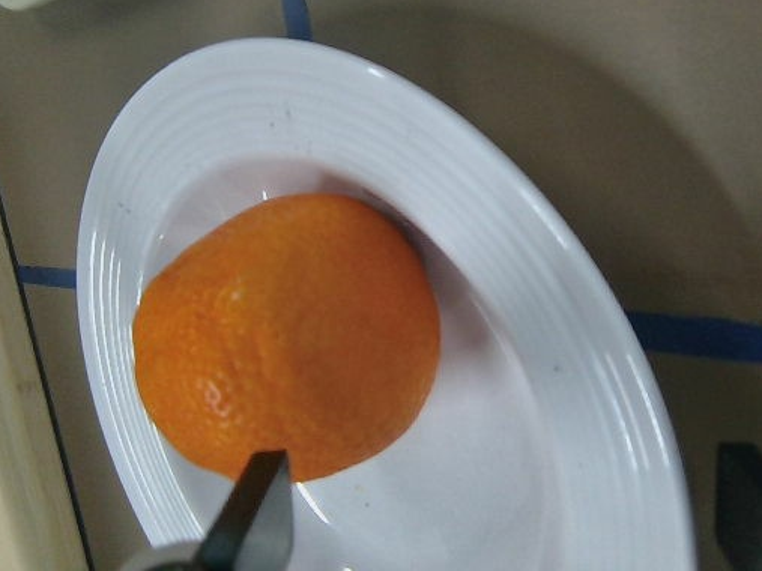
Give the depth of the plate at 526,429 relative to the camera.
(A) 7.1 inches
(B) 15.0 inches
A
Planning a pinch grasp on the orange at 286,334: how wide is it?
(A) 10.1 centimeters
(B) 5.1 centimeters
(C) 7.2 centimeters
C
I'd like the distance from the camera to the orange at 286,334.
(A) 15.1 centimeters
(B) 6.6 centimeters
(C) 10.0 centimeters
A
